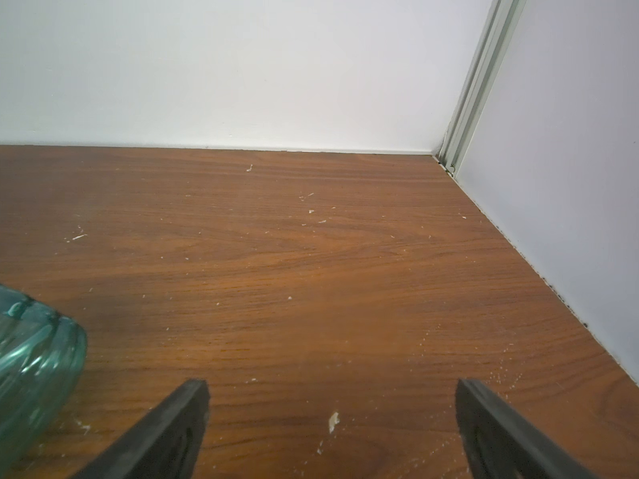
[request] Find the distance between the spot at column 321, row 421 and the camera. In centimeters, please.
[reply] Roughly 15.8 cm.
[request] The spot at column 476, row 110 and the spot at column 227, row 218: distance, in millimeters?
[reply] About 398 mm.
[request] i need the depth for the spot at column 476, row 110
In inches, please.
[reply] 16.3 in, roughly.
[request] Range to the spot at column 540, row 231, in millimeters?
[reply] About 323 mm from the camera.
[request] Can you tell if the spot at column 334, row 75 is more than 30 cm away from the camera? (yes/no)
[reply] Yes.
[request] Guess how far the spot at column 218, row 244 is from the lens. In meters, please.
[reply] Maybe 0.268 m.
